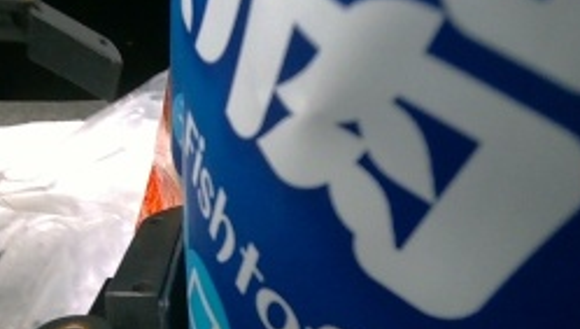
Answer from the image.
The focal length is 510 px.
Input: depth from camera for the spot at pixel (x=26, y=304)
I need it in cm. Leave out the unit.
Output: 24.5
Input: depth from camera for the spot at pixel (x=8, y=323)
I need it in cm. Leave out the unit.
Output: 23.6
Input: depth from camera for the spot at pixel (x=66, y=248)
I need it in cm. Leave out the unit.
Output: 27.2
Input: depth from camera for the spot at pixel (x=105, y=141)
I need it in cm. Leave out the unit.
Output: 22.7
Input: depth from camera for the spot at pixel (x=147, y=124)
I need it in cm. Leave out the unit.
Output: 23.5
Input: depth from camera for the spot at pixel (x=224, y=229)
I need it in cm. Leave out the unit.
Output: 6.2
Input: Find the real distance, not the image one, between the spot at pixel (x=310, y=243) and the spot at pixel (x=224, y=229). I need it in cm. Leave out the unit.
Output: 1.3
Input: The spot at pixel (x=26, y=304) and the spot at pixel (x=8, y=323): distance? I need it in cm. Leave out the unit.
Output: 1.3
